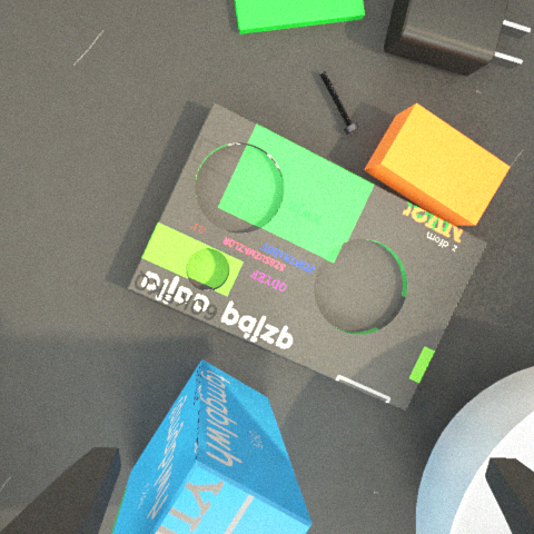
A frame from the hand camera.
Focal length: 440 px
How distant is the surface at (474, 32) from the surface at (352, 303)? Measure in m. 0.114 metres.
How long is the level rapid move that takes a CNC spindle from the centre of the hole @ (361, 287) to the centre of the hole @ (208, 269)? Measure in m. 0.063 metres.
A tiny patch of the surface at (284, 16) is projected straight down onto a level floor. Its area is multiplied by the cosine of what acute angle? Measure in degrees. 0 deg.
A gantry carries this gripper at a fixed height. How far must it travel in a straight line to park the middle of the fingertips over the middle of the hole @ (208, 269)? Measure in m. 0.051 metres.
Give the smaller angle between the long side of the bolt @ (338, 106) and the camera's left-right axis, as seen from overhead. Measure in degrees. 60 deg.
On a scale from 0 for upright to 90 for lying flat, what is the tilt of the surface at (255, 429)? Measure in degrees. 0 deg.
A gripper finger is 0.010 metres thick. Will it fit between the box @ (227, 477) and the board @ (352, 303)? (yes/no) Yes.
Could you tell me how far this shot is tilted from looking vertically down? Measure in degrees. 9 deg.
